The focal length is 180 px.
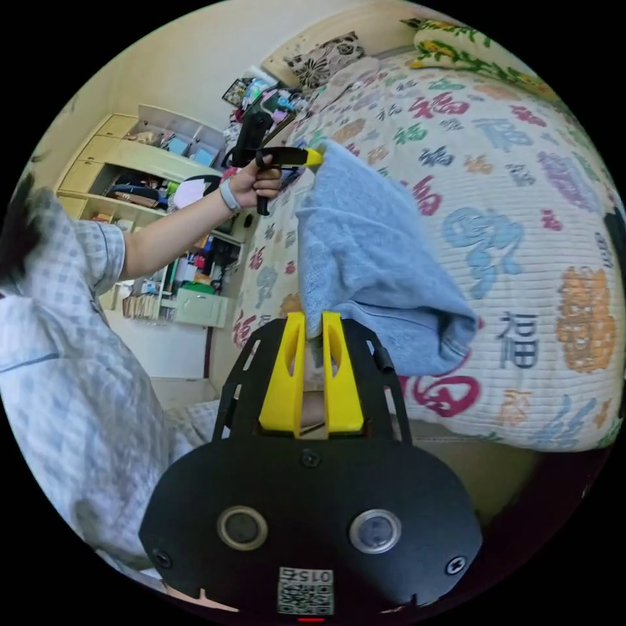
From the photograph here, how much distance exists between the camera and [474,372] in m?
0.190

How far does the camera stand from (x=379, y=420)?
6.0 cm

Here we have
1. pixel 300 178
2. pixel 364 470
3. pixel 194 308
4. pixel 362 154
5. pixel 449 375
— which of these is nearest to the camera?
pixel 364 470

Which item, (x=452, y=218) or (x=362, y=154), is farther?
(x=362, y=154)

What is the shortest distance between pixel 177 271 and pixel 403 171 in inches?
90.68

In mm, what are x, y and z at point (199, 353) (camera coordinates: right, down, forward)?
(-1677, 513, 2350)

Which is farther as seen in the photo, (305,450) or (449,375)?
(449,375)

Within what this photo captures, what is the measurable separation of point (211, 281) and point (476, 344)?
8.572 ft

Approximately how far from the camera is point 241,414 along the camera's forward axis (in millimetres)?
61

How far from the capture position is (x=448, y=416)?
0.691 feet

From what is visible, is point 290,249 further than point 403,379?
Yes

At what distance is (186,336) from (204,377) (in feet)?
2.285

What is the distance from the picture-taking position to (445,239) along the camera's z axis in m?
0.242

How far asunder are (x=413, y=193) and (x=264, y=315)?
21.07 inches

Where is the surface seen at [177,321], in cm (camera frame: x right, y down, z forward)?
(-152.3, 3.0, 171.2)

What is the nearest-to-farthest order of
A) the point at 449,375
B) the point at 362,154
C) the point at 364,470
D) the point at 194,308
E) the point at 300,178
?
the point at 364,470, the point at 449,375, the point at 362,154, the point at 300,178, the point at 194,308

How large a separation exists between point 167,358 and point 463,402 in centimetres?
285.1

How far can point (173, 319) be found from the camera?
1.696m

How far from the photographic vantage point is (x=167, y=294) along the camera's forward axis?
1.600m

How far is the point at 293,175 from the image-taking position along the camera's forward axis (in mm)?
602

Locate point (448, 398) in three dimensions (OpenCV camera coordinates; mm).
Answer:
(195, 115, 209)

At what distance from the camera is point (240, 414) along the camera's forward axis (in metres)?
0.061

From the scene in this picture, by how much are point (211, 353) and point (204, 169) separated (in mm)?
2468
